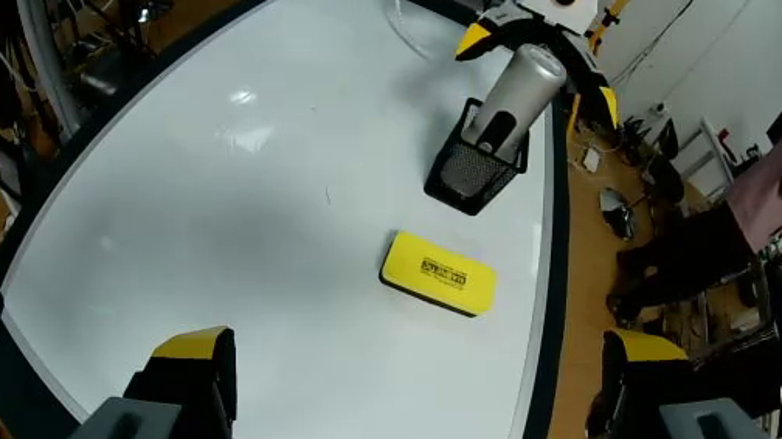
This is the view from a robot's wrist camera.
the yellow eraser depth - 30.0 centimetres
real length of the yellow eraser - 11.0 centimetres
